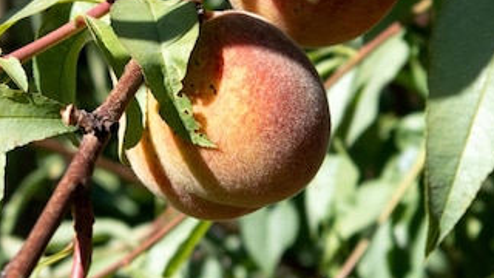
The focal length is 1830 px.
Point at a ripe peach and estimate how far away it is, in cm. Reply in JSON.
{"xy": [238, 122], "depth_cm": 57.0}
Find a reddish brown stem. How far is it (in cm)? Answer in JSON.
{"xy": [98, 10], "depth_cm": 58.0}
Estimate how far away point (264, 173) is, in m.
0.574
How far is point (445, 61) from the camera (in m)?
0.532
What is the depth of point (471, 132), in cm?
52.7
